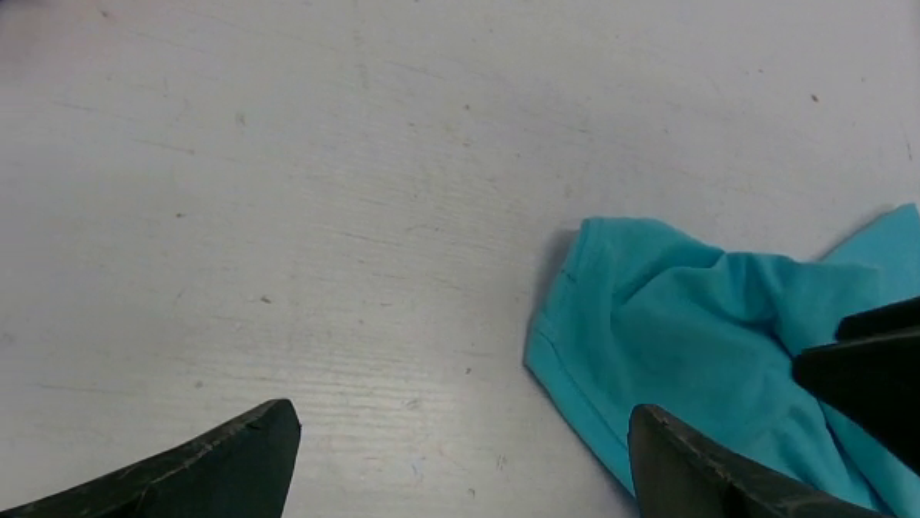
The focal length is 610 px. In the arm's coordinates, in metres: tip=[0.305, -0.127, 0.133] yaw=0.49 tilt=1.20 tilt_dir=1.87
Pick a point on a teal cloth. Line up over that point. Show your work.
Teal cloth: at (689, 327)
Spot straight below the gripper: (343, 456)
Error right in the image ~ 0.172 m
Error up in the image ~ 0.074 m
Image right, in the arm's axes = (cos(yaw), sin(yaw)) = (cos(0.49), sin(0.49)) = (0.882, 0.471)
Image up, in the arm's axes = (-sin(yaw), cos(yaw)) = (-0.471, 0.882)
Move = error right * image right + error up * image up = 0.172 * (0.882, 0.471) + 0.074 * (-0.471, 0.882) = (0.117, 0.146) m
Goal = tip + move = (0.305, -0.127) + (0.117, 0.146) = (0.422, 0.019) m
Distance to move = sqrt(0.117**2 + 0.146**2) = 0.187 m
Lined up to begin with (within 0.02 m)? 0.187 >= 0.02, so no
